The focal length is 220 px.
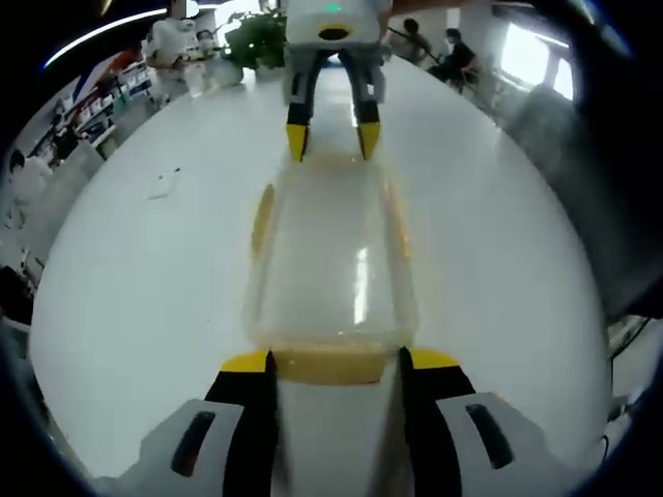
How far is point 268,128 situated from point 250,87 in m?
0.401

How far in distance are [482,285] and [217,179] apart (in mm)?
286

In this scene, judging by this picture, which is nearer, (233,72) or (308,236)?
(308,236)

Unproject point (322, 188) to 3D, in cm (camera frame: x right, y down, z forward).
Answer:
(-1.4, -5.6, 20.0)

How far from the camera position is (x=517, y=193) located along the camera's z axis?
20.7cm

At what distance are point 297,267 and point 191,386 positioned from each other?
0.122 metres

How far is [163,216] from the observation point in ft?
0.631

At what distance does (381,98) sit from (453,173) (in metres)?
0.116

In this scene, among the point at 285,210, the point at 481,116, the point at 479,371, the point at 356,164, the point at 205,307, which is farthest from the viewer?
the point at 481,116

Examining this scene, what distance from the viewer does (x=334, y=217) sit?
18.0 cm

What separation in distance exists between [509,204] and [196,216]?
34.3cm

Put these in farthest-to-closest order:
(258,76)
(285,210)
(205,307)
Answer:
(258,76), (285,210), (205,307)

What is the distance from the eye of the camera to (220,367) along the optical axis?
11.5cm

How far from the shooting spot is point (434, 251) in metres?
0.162

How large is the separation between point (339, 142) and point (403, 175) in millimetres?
95

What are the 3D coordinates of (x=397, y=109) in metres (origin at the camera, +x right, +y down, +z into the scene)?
(0.107, -0.250, 0.327)

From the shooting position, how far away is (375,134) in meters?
0.194

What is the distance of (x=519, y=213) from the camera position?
7.35 inches

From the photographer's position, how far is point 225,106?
0.397 meters

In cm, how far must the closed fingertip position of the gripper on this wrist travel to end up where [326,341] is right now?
0.8

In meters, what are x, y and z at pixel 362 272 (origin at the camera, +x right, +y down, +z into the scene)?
(0.017, 0.017, 0.152)

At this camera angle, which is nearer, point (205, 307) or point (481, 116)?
point (205, 307)

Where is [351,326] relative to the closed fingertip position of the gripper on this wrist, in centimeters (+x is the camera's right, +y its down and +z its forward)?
(1.1, -0.2, 0.7)

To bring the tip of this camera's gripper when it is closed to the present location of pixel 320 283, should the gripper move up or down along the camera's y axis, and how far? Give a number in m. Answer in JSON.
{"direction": "up", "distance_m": 0.027}

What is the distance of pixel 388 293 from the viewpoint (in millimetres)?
144

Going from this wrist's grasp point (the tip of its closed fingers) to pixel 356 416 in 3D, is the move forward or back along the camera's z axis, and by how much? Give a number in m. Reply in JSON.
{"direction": "back", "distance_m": 0.024}

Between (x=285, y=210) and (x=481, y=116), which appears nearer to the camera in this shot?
(x=285, y=210)
